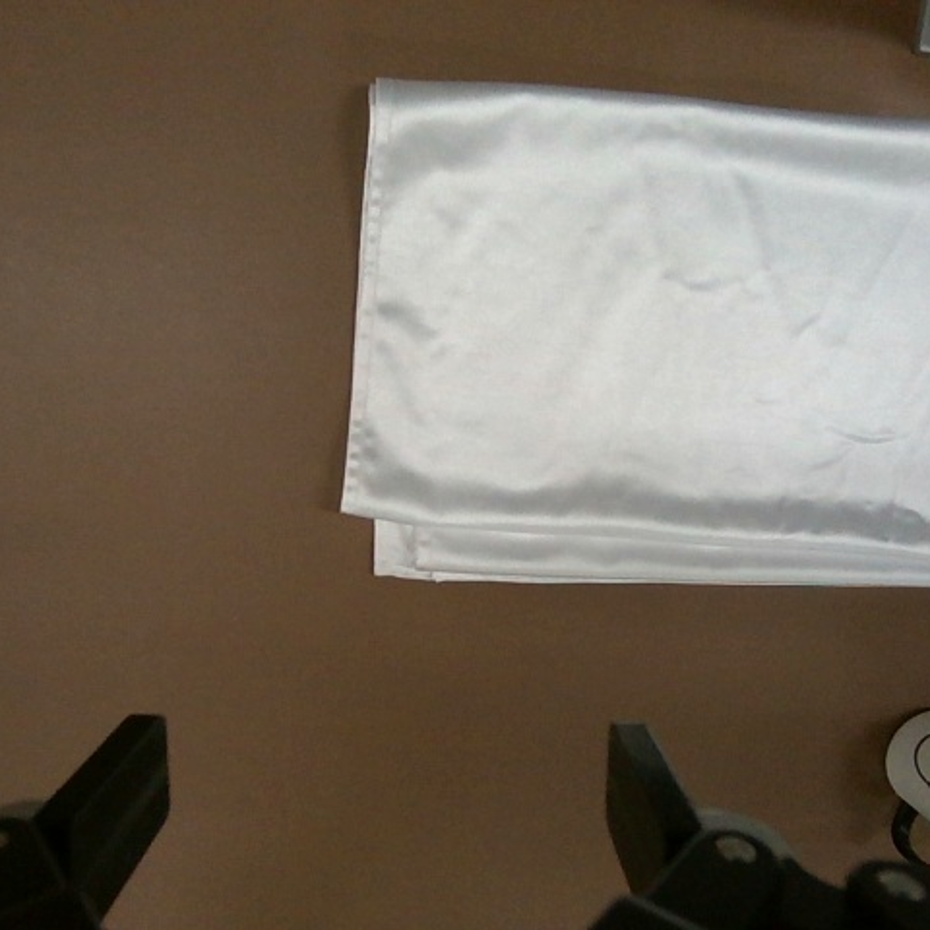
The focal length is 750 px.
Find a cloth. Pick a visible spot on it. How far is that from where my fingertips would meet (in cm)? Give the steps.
Where the fingertips would meet: pixel (388, 757), depth ≈ 16.4 cm
Cloth: pixel (682, 340), depth ≈ 56.9 cm
Ahead = object depth - fingertip depth = 56.9 - 16.4 = 40.5 cm
Right of the fingertips ≈ 19.8 cm
Down from the fingertips ≈ -16.4 cm
Total distance = √(ahead² + right² + down²) = √(40.5² + 19.8² + (-16.4)²) = 48.0 cm
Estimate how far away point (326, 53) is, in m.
0.526
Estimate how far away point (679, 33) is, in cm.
54.5
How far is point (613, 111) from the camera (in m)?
0.538
